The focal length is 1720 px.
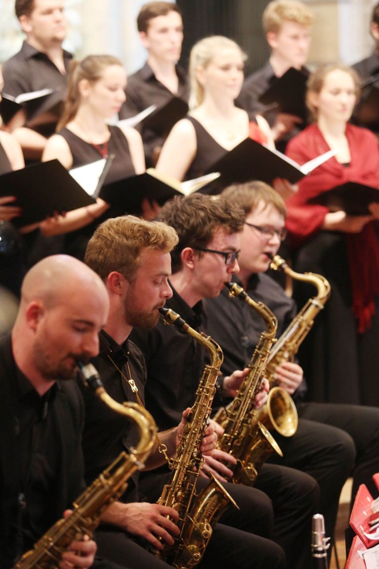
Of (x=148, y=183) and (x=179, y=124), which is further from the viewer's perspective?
(x=179, y=124)

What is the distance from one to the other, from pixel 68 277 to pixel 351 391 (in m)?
5.22

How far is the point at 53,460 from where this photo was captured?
4219 mm

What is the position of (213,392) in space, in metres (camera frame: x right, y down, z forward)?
(0.08, 0.37, 5.85)

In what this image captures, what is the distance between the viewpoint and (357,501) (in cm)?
504

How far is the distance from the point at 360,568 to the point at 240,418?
2201 mm

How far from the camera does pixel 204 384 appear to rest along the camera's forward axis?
5879 mm

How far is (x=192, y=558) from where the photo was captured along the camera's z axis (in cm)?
544

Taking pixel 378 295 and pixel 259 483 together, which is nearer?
pixel 259 483

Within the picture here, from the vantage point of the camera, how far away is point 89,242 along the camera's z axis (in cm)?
534

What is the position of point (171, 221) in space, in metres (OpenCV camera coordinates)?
(-0.07, -0.24, 6.44)

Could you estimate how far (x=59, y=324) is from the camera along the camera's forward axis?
3975 mm

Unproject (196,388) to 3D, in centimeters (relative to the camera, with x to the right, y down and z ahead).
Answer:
(2, 37, 617)

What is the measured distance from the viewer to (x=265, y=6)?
48.8 feet

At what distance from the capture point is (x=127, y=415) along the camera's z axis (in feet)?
13.4

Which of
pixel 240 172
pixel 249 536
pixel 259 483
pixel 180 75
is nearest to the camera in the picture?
pixel 249 536

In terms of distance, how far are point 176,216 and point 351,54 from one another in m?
8.23

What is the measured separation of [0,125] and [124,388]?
3.33 metres

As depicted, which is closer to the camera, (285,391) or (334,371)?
(285,391)

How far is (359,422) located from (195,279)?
1.77 m

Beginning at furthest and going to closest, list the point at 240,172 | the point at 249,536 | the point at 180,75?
the point at 180,75, the point at 240,172, the point at 249,536

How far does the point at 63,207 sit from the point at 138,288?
1.79 meters

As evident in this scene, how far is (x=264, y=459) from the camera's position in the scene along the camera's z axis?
6.50 metres
